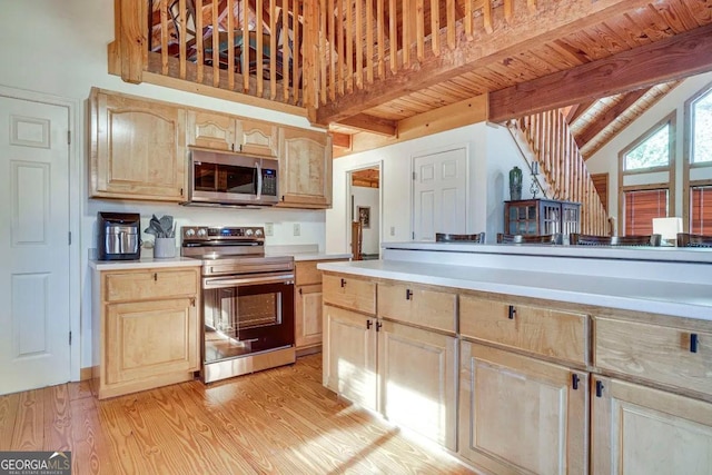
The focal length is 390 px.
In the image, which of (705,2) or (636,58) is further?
(636,58)

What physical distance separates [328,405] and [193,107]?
96.2 inches

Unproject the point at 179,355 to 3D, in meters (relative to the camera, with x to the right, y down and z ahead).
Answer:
(-1.23, 0.82, 2.75)

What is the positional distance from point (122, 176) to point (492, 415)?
277 centimetres

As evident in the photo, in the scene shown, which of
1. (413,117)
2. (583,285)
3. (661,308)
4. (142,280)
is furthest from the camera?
(413,117)

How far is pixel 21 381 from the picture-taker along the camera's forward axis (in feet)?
8.84

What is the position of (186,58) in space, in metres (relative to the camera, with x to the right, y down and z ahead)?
(-1.45, -1.53, 3.37)

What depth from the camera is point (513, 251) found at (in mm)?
2072

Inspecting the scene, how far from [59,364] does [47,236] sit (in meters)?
0.92

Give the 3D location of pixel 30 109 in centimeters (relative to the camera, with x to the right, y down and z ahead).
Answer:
(-225, -88, 272)

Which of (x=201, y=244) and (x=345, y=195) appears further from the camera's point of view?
(x=345, y=195)

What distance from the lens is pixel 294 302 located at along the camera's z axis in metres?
3.27

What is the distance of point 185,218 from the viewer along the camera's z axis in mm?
3311

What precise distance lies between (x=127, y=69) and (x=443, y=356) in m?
3.02

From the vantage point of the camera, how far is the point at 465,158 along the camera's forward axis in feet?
15.0

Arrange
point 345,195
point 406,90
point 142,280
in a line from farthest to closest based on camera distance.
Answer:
point 345,195 > point 406,90 > point 142,280

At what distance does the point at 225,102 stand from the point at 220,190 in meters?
0.84

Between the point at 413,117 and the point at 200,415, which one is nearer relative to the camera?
the point at 200,415

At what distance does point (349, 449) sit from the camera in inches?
77.4

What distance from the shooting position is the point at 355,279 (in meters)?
2.27

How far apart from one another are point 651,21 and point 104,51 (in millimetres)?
4157

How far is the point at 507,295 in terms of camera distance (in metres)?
1.55

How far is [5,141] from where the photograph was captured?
8.64 ft
